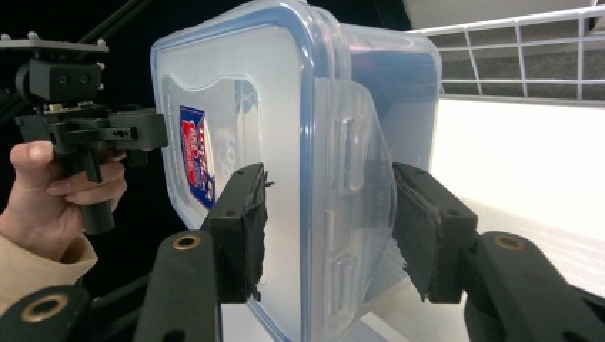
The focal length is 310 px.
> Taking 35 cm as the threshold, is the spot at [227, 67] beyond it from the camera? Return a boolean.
false
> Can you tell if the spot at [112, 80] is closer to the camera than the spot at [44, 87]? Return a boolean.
false
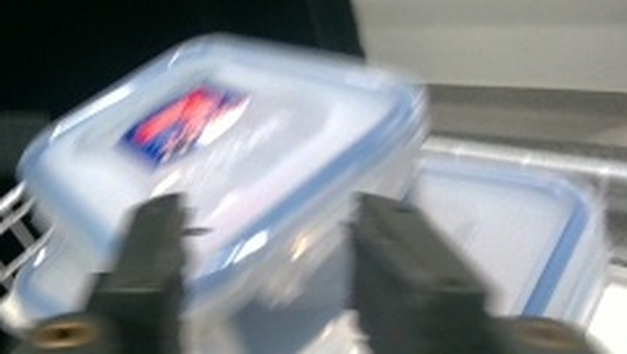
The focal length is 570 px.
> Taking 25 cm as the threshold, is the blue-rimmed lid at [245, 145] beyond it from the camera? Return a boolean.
false
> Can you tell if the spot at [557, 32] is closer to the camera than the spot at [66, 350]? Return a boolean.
false
